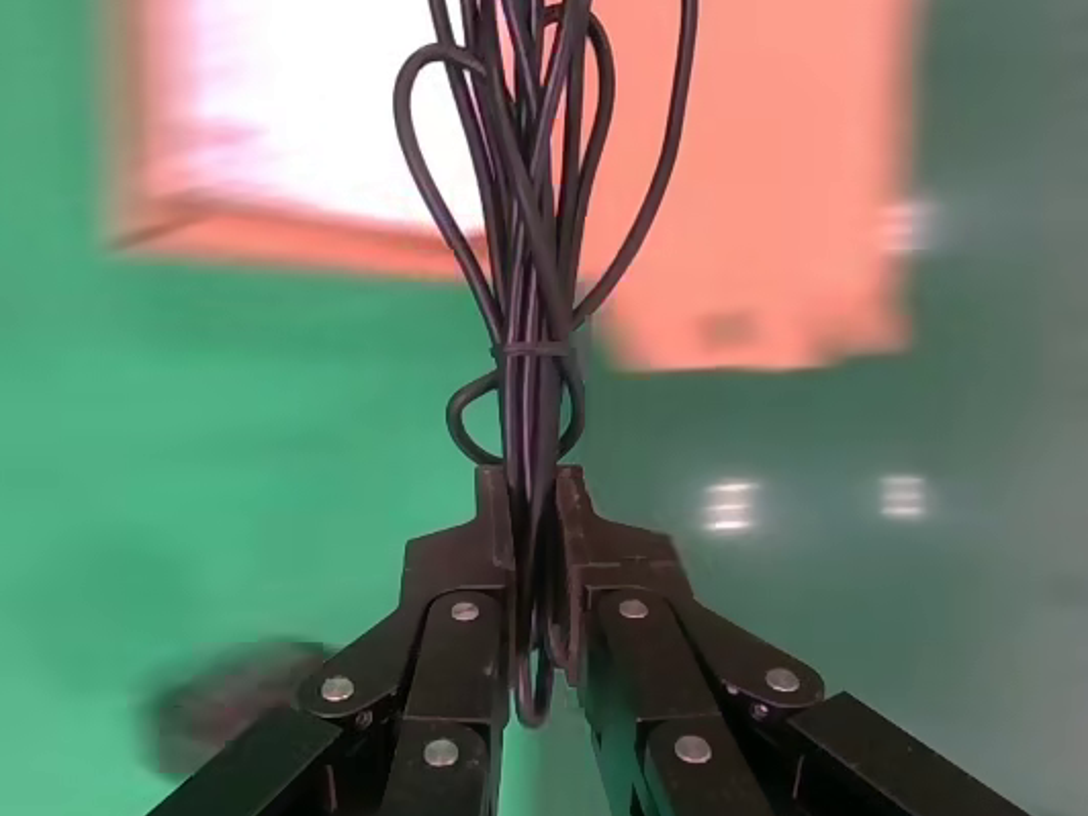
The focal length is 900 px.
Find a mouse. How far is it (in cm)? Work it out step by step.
Position in the image: (228, 694)
Endpoints: (142, 744), (289, 640)
Size in the image = sqrt((289 - 142)^2 + (744 - 640)^2) = 180 px
Real size: about 7.0 cm
Distance = focal length * real size / size in the image = 900 * 7.0 / 180 = 35.0 cm
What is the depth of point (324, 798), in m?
0.093
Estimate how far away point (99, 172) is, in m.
0.317
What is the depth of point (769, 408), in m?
0.596
